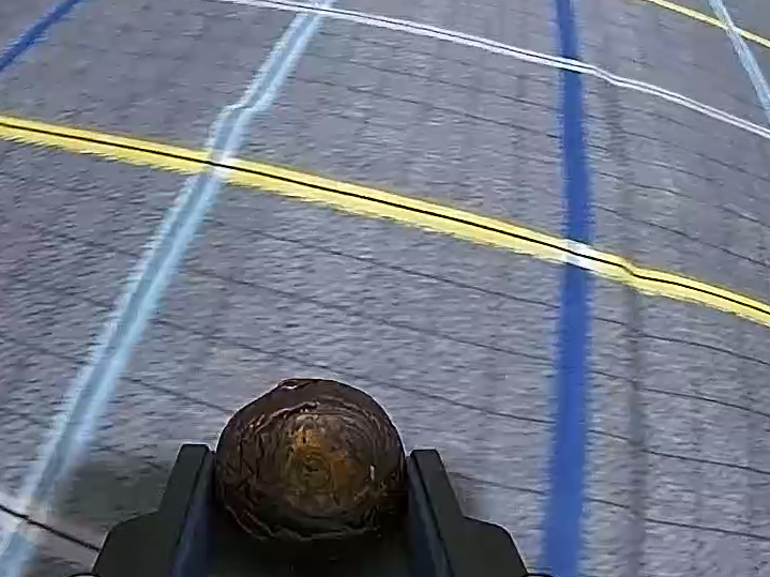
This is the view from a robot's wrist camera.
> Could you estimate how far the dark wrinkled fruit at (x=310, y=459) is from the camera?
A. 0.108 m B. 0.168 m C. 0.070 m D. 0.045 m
A
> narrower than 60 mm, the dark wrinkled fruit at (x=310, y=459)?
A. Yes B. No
A
